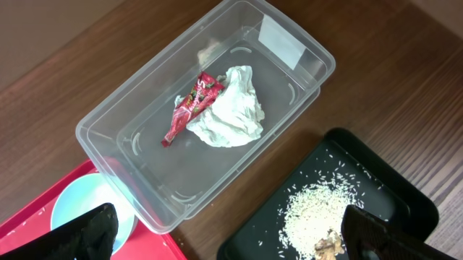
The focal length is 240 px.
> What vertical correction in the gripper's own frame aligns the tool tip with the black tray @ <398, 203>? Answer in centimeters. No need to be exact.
18 centimeters down
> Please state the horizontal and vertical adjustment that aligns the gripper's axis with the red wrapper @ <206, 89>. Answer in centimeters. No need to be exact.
4 centimeters left, then 3 centimeters down
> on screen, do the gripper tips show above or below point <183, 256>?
above
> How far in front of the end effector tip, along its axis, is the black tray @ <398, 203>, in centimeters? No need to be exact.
approx. 21 centimeters
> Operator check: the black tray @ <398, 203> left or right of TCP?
right
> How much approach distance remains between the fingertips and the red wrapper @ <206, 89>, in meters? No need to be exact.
approx. 0.30 meters
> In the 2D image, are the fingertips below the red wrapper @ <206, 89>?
yes
